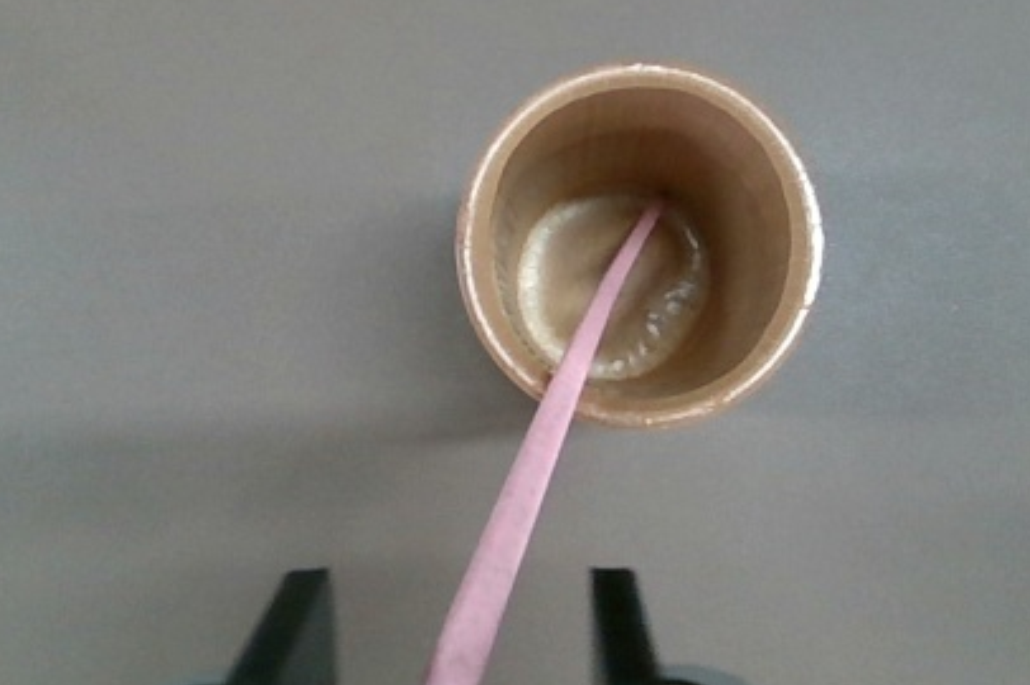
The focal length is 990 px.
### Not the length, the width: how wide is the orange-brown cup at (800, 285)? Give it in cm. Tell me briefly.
The orange-brown cup at (800, 285) has a width of 7.5 centimeters.

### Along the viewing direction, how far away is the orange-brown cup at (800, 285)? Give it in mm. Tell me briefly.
The orange-brown cup at (800, 285) sits 202 millimeters from the camera.

